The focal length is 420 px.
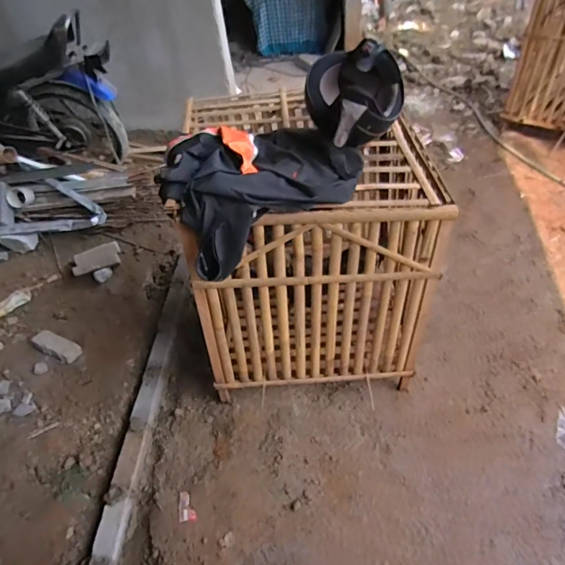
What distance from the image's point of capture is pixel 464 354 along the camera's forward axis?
1635 mm

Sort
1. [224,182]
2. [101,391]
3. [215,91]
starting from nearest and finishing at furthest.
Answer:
[224,182], [101,391], [215,91]

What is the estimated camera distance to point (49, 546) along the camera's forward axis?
1269mm

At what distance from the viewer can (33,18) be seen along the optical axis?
6.965ft

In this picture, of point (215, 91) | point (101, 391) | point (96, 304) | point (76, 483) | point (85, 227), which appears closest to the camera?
point (76, 483)

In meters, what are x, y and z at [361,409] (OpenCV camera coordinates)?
(0.284, 0.457, 1.526)

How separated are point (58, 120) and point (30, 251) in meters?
0.688

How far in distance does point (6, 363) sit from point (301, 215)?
1382mm

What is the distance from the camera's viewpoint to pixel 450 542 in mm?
1233

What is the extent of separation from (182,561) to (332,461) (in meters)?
0.538

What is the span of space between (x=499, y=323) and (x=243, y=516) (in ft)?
3.974

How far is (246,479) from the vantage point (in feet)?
4.508

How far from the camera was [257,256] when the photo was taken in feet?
3.730

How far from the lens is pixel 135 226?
7.141 ft

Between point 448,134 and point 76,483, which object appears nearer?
point 76,483

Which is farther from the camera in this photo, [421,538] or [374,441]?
[374,441]

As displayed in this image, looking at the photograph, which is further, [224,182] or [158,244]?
[158,244]

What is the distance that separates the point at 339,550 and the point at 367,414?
17.07 inches

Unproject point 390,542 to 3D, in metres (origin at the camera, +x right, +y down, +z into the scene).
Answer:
(0.319, 0.769, 1.254)

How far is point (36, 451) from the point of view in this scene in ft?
4.767

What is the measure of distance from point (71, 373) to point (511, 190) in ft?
7.265

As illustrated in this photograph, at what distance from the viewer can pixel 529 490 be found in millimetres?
1296

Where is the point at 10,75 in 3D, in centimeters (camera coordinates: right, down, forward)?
(-126.4, -96.2, 197.2)
